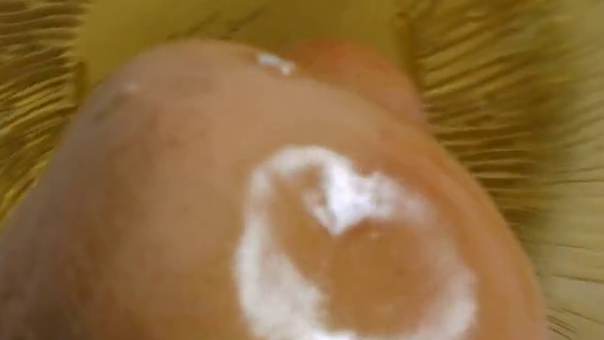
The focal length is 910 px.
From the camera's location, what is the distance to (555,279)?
257 millimetres

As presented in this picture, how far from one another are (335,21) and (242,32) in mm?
27

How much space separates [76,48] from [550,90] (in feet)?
0.447

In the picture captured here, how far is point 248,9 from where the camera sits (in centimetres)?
27.0

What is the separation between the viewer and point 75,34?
272 millimetres

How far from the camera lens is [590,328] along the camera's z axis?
0.247 m

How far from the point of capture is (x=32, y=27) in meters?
0.270

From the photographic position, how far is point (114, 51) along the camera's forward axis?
0.273 meters

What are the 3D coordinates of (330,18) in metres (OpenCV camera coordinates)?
(0.008, -0.043, 0.269)

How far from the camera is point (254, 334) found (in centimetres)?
6.8

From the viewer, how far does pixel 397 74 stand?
259mm

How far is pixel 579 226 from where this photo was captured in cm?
25.6

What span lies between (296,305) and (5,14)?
0.730 feet

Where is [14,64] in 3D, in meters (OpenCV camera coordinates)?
(-0.087, -0.032, 0.271)

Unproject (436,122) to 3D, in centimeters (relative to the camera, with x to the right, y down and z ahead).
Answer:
(3.8, -1.3, 27.1)
